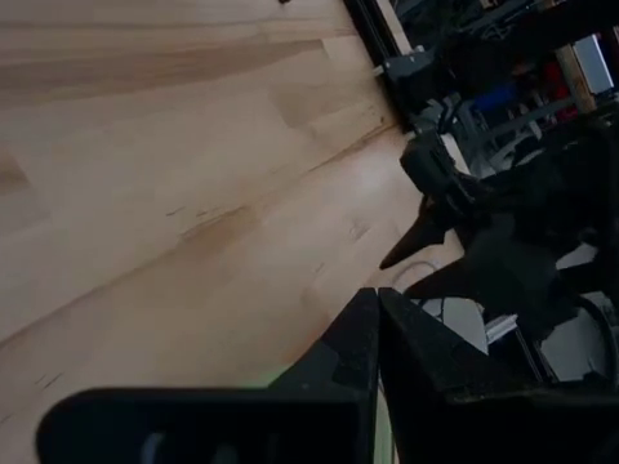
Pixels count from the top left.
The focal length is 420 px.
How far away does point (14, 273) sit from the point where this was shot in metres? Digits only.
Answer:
0.235
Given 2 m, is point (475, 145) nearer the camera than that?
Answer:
No.
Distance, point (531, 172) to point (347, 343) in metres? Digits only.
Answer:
0.256
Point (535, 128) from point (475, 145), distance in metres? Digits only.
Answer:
0.405
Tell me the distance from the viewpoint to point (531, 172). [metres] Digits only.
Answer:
0.274
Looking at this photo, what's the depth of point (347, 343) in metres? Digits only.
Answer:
0.072
